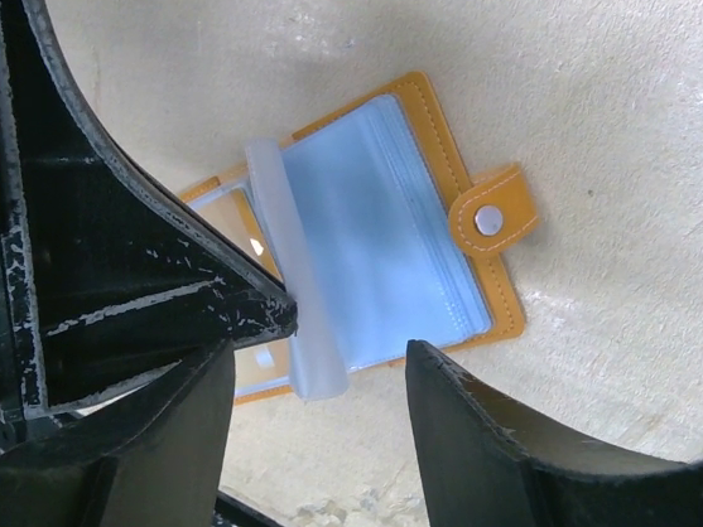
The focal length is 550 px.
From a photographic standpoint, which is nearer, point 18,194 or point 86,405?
point 18,194

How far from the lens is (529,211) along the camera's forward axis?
0.634 feet

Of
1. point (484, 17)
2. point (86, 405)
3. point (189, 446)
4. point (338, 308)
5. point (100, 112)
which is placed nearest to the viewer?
point (189, 446)

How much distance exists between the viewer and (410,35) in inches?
7.69

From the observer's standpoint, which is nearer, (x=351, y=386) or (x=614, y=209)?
(x=614, y=209)

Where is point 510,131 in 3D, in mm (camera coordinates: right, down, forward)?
(54, -45, 190)

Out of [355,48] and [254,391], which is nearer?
[355,48]

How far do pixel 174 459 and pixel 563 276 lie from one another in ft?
0.504

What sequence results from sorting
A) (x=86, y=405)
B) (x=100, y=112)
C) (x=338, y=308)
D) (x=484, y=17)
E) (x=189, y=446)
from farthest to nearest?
(x=100, y=112)
(x=338, y=308)
(x=484, y=17)
(x=86, y=405)
(x=189, y=446)

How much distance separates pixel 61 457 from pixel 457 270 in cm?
15.8

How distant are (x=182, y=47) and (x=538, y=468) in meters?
0.228

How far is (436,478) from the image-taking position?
0.106 m

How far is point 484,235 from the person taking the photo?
0.194 metres

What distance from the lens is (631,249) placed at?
185 mm

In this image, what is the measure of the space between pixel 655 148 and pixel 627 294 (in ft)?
0.160

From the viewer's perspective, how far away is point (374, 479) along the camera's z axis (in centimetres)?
25.4

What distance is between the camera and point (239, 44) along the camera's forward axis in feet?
0.730

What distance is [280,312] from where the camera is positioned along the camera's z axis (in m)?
0.173

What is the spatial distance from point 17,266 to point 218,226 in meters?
0.139

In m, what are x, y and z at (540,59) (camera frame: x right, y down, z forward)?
(0.062, -0.066, 0.181)

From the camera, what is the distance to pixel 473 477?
0.262 ft

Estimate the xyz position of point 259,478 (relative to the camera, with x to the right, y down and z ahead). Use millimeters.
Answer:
(-49, 113, 285)

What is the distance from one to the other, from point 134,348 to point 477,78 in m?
0.141
